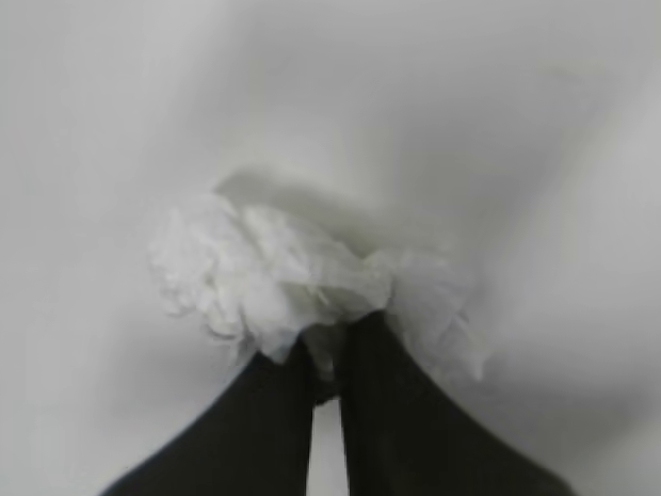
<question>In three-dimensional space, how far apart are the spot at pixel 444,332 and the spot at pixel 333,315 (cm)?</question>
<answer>2.7 centimetres</answer>
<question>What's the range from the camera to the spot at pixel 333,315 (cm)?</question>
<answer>10.7 centimetres</answer>
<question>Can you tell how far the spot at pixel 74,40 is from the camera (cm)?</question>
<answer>9.7 centimetres</answer>
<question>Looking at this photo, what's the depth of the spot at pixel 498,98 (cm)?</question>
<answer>9.5 centimetres</answer>
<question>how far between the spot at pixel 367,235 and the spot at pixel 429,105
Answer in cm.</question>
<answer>2.9 centimetres</answer>
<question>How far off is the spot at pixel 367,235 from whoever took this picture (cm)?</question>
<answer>11.0 centimetres</answer>
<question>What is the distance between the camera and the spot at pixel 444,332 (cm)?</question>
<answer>11.7 centimetres</answer>
